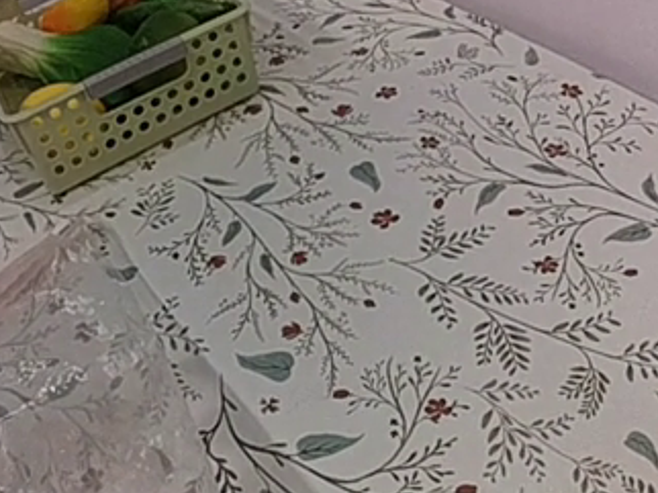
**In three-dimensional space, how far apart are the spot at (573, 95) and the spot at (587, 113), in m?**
0.025 m

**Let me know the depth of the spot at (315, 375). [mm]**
369 mm

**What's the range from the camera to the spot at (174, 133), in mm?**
544 mm

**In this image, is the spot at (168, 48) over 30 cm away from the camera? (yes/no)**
Yes

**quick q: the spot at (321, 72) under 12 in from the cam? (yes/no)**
No

